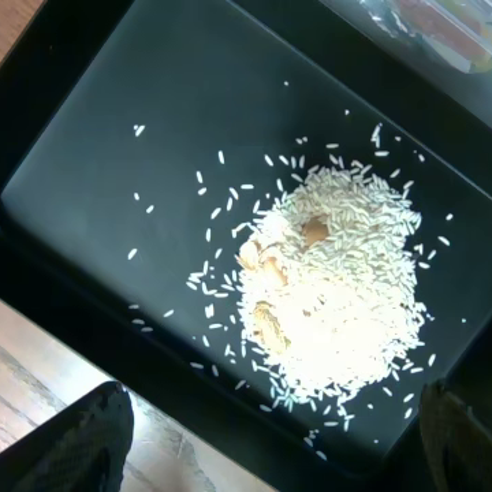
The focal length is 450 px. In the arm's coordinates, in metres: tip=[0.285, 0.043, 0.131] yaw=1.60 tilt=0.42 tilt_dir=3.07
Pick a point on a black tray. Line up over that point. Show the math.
Black tray: at (52, 152)
Going straight down, the gripper lands at: (258, 303)
Gap right in the picture ≈ -0.106 m
Gap up in the picture ≈ 0.076 m
Picture right, in the arm's axes = (cos(yaw), sin(yaw)) = (cos(1.60), sin(1.60)) = (-0.029, 1.000)
Picture up, in the arm's axes = (-sin(yaw), cos(yaw)) = (-1.000, -0.029)
Move = gap right × picture right + gap up × picture up = -0.106 × (-0.029, 1.000) + 0.076 × (-1.000, -0.029) = (-0.073, -0.108) m
Target = tip + move = (0.285, 0.043) + (-0.073, -0.108) = (0.212, -0.065) m
Length of the move = √((-0.073)² + (-0.108)²) = 0.130 m
Lined up before moving (within 0.02 m)? 0.130 ≥ 0.02, so no
